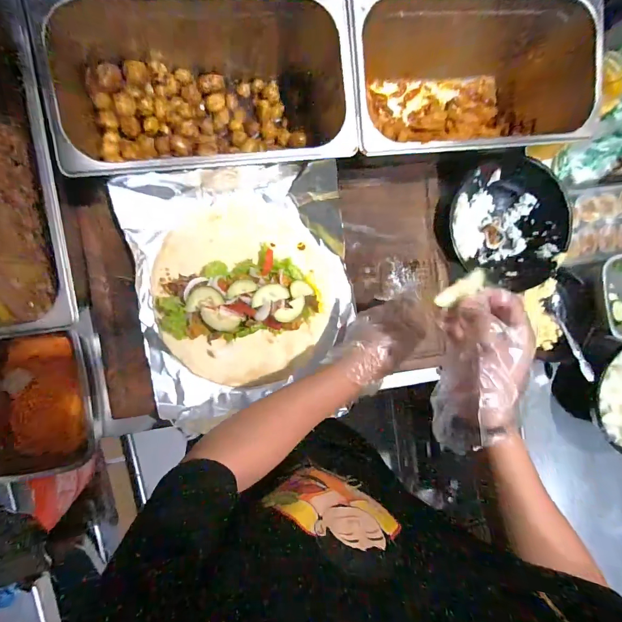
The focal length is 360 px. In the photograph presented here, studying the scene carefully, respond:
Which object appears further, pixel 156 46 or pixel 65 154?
pixel 156 46

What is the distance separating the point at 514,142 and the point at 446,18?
0.236 metres

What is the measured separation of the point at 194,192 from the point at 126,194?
0.275 feet

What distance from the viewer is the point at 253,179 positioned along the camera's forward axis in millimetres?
506

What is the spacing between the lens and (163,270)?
1.553 feet

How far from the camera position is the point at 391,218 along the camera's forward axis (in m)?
0.568

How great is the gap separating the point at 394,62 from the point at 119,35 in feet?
1.263

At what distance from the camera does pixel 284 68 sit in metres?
0.532

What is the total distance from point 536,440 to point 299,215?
1.920ft

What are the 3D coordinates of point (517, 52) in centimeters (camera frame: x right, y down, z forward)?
(28.4, -35.7, 57.0)

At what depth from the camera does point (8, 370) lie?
415mm

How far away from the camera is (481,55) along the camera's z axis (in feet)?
1.935

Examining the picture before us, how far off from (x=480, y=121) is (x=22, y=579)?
0.975 meters

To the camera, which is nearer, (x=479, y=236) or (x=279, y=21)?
(x=279, y=21)

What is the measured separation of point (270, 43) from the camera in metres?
0.510

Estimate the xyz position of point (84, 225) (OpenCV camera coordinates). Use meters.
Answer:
(-0.285, -0.104, 0.444)

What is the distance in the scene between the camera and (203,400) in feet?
1.561

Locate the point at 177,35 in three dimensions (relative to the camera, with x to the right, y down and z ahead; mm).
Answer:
(-164, -328, 460)

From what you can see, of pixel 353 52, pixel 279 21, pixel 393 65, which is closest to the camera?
pixel 353 52

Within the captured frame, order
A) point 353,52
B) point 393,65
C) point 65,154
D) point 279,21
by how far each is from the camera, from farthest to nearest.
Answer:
point 393,65 > point 279,21 > point 353,52 > point 65,154

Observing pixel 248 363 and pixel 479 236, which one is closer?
pixel 248 363

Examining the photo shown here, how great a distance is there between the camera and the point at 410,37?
0.573 m

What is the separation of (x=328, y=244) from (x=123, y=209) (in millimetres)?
273
